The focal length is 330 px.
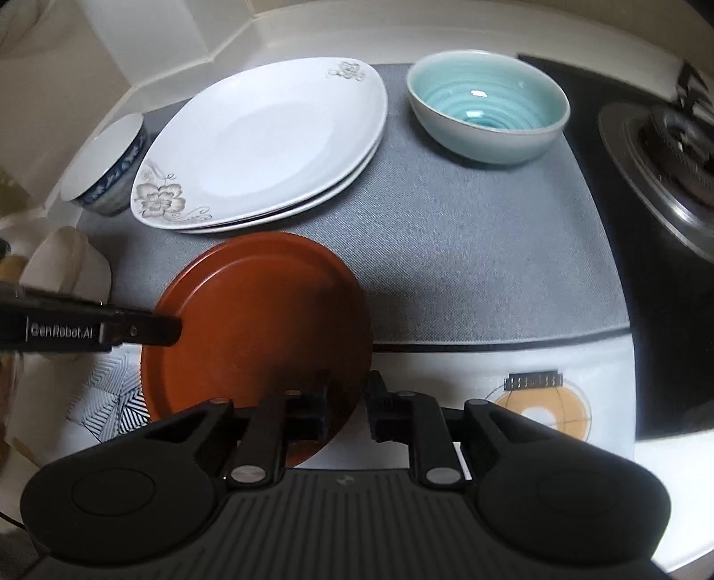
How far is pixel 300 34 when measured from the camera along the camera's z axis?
36.1 centimetres

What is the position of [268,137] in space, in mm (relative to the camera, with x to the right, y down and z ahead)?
(-68, -138, 255)

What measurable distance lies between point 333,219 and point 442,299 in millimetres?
86

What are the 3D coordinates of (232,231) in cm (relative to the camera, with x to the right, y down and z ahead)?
(-8.1, -4.7, 22.1)

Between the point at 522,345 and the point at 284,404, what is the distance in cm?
12.6

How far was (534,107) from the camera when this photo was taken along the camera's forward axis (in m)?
0.19

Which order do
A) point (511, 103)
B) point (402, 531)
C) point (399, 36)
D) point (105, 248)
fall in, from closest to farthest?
point (402, 531) < point (511, 103) < point (105, 248) < point (399, 36)

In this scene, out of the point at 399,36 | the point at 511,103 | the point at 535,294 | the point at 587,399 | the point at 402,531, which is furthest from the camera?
the point at 399,36

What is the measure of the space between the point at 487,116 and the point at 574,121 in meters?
0.09

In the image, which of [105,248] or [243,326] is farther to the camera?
[105,248]

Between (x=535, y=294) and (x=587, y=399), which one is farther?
(x=535, y=294)

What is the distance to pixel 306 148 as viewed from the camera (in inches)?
9.33

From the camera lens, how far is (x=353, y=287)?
161 millimetres

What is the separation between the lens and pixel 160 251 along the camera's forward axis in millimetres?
231

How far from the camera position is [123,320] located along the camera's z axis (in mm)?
148

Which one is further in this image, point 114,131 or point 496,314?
point 114,131

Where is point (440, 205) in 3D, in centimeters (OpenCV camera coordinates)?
(5.9, -5.8, 19.5)

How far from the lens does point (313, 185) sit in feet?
0.68

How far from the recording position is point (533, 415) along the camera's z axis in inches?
5.37

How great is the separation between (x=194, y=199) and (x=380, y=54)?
10.37 inches

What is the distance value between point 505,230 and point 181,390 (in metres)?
0.21

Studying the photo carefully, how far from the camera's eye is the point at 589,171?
0.19 metres

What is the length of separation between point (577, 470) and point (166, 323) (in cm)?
19.0
